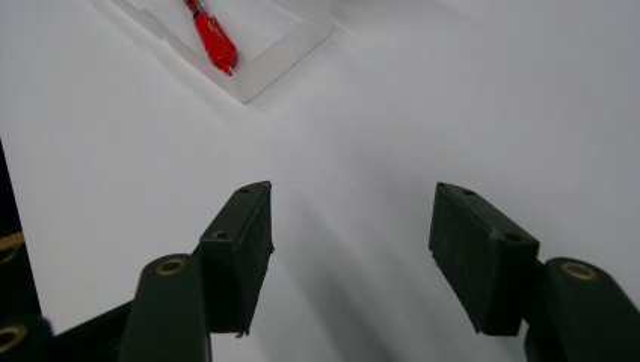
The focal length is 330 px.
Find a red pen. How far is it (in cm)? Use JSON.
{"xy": [221, 50], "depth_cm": 18.0}
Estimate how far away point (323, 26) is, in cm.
18.7
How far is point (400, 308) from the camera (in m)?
0.116
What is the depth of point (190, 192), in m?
0.153
